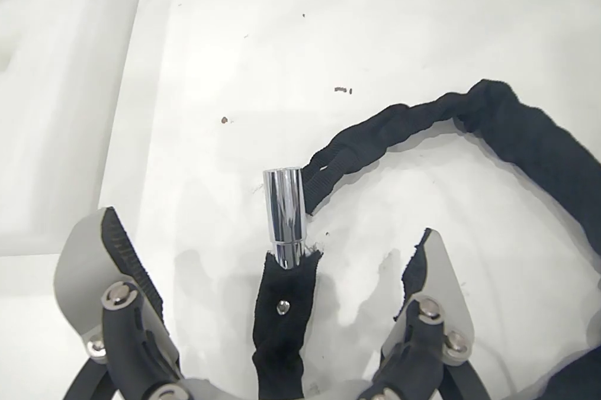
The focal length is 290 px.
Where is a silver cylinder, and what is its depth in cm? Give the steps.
Position in the image: (283, 186)
Edges: (268, 220), (305, 216)
Size in the image = √((305 - 268)² + (220 - 216)²) = 37 px
Real size ≈ 1.6 cm
Depth = focal length · real size / size in the image = 290 · 1.6 / 37 = 12.5 cm
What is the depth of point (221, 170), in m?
0.185
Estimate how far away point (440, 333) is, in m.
0.077
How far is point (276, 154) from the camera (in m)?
0.182
